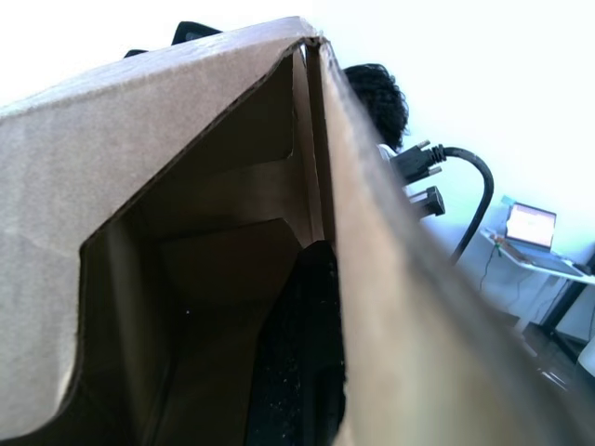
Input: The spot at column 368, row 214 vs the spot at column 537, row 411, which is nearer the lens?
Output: the spot at column 537, row 411
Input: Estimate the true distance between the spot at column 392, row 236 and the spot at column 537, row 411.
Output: 3.2 cm
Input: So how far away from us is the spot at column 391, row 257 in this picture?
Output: 6.3 cm
